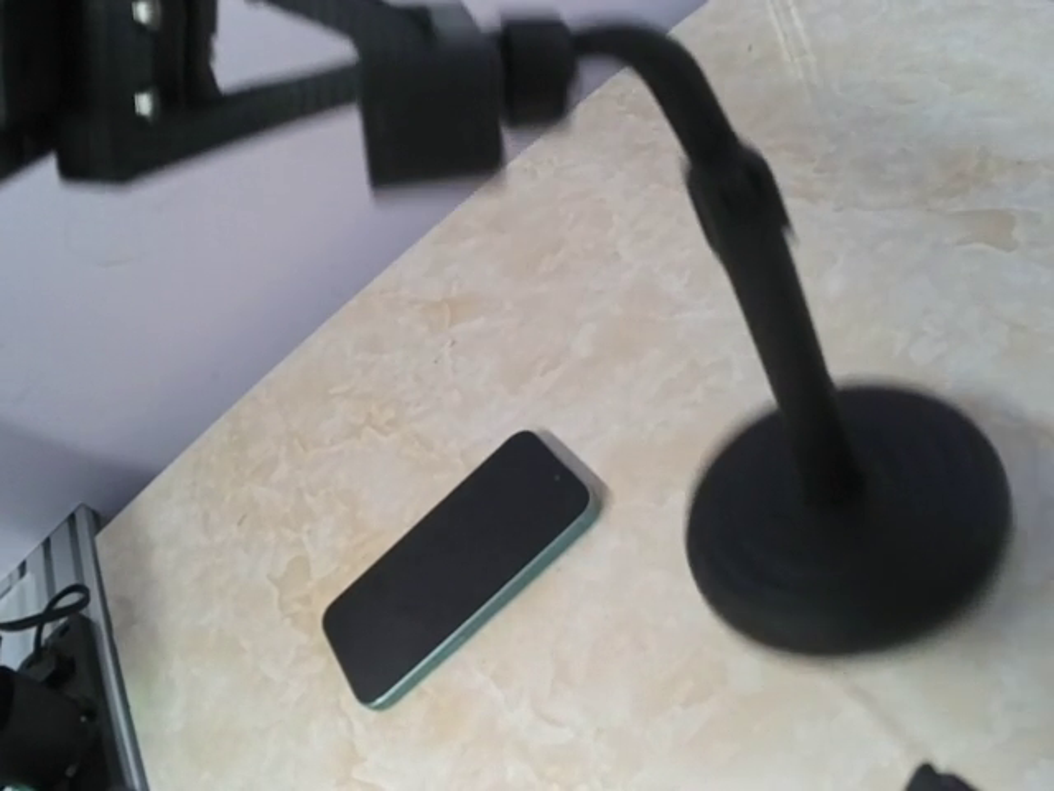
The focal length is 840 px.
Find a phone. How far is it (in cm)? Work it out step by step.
Pixel: (517, 511)
Endpoints: (344, 672), (568, 465)
Apparent span = sqrt((568 - 344)**2 + (672 - 465)**2) = 305 px
Actual span ~ 14.6 cm
Distance = focal length * actual span / apparent span = 840 * 14.6 / 305 = 40.2 cm
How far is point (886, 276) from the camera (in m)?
0.384
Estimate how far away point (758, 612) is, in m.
0.264
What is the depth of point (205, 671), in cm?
44.0
